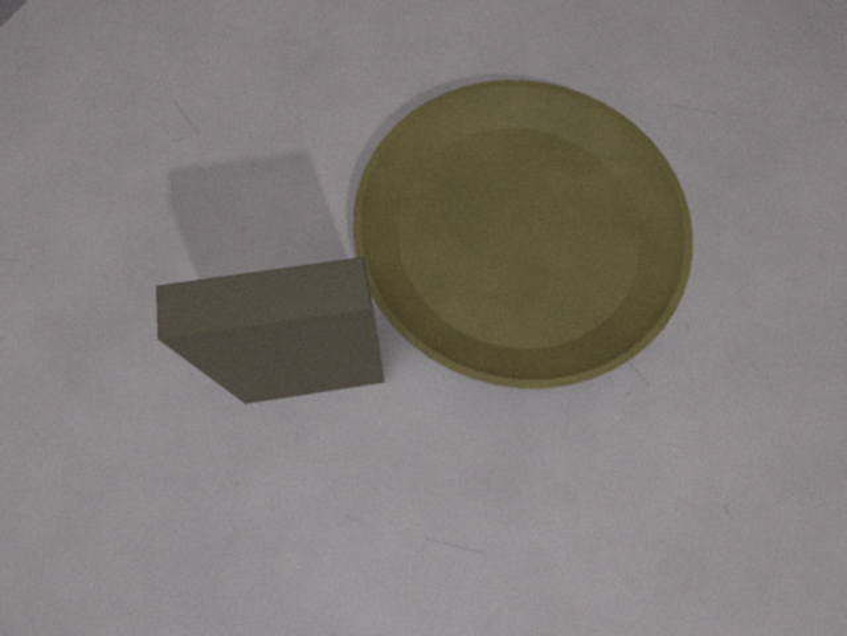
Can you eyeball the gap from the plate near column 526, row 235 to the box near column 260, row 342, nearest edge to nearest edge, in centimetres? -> roughly 0.9 centimetres
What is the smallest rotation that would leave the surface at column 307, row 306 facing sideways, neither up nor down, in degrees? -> roughly 89°
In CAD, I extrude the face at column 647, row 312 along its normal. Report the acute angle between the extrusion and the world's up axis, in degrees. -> roughly 33°
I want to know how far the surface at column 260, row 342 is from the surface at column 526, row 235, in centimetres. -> roughly 16.8 centimetres
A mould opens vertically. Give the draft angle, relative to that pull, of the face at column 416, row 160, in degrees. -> roughly 62°
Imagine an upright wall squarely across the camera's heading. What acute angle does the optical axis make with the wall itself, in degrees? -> roughly 18°
